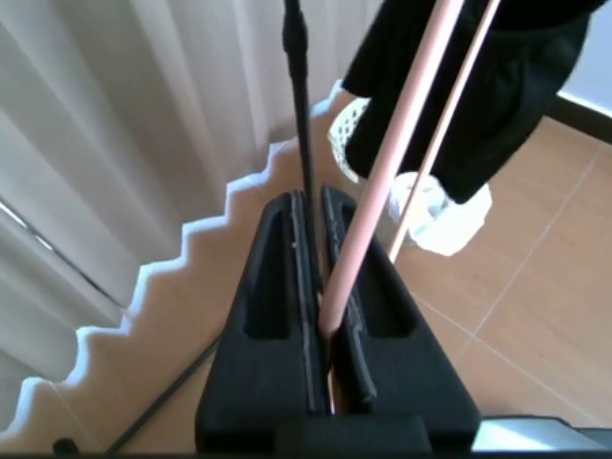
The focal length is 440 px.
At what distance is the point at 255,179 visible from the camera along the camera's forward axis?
4.597 ft

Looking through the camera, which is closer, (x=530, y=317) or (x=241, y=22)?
(x=241, y=22)

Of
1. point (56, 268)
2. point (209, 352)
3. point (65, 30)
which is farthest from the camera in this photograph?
point (209, 352)

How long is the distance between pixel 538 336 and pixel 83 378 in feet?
3.853

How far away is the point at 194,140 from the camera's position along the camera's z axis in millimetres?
1048

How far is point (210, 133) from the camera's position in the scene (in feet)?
3.569

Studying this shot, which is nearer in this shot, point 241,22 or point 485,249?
point 241,22

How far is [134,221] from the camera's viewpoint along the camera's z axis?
1074 mm

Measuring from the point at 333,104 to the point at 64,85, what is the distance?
96.8 centimetres

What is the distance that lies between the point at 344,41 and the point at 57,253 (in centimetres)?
98.9

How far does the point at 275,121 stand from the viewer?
1.285 m

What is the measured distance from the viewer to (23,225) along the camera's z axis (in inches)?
32.03

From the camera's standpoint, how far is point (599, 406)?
1051 millimetres

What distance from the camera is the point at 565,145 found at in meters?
1.447

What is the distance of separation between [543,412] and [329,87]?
3.546 ft

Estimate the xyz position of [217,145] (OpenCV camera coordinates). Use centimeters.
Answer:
(-23.2, -21.9, 113.5)

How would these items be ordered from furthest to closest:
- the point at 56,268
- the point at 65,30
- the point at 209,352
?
the point at 209,352
the point at 56,268
the point at 65,30

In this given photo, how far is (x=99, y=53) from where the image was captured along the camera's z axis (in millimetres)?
732

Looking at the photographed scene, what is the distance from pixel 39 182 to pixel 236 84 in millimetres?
486

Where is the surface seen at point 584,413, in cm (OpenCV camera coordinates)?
(63.1, 42.0, 104.5)

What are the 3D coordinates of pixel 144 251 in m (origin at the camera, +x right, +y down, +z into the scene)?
(-0.446, 0.059, 1.189)

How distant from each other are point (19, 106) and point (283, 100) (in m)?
0.715

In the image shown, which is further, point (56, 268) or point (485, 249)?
point (485, 249)
